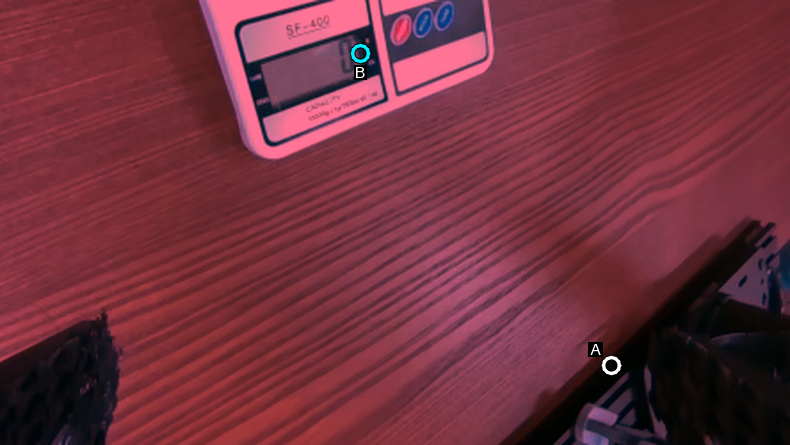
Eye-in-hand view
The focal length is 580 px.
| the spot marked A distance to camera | 43.6 cm. |
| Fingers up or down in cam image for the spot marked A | Down. |
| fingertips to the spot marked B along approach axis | 19.3 cm. |
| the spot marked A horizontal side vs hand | Right. |
